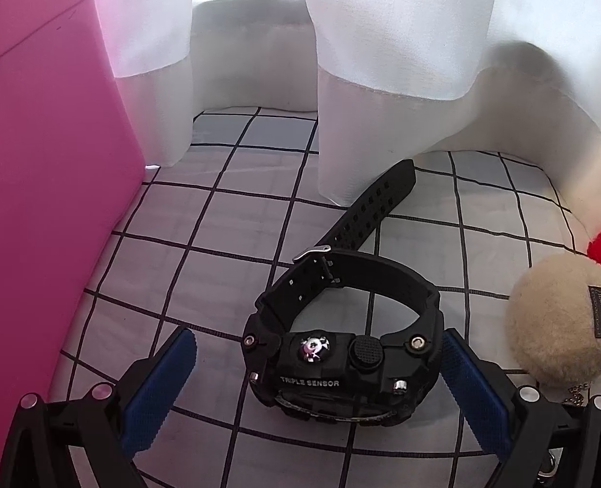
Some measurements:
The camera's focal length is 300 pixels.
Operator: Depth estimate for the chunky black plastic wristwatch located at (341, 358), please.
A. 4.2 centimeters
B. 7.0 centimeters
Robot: B
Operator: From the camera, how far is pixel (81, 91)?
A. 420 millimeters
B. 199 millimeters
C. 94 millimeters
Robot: C
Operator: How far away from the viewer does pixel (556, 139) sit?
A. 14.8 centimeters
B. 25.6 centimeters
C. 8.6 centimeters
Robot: A
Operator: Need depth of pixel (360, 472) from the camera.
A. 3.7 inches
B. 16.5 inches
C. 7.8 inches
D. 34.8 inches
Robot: A
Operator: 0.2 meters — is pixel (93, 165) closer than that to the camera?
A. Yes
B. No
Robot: A
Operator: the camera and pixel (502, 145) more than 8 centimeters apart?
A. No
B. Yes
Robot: B
